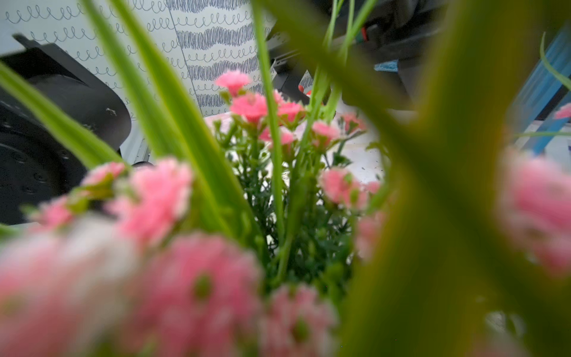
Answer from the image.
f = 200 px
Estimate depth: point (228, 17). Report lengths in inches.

14.9 in

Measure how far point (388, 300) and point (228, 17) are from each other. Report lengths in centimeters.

46.7 cm

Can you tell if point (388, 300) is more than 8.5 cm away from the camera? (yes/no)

no

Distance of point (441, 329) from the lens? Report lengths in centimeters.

5.7 cm

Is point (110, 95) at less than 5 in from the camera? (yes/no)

no

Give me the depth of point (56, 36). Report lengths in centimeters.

32.5 cm

